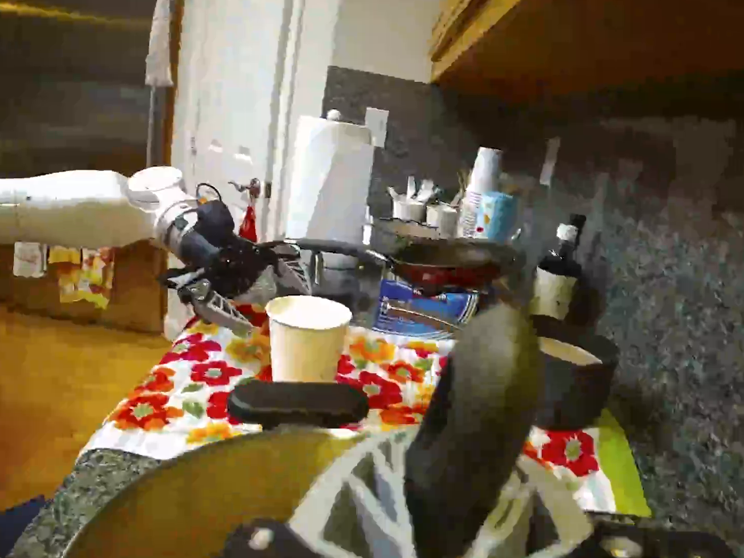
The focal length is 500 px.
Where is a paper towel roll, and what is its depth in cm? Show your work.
Position in the image: (335, 150)
Edge pixels: (291, 175), (368, 185)
Span in pixels = sqrt((368 - 291)**2 + (185 - 175)**2) = 78 px
Physical span ~ 15.1 cm
Distance = focal length * physical span / span in pixels = 500 * 15.1 / 78 = 96.8 cm
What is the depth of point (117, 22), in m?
1.90
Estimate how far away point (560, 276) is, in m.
0.79
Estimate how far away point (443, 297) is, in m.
0.72
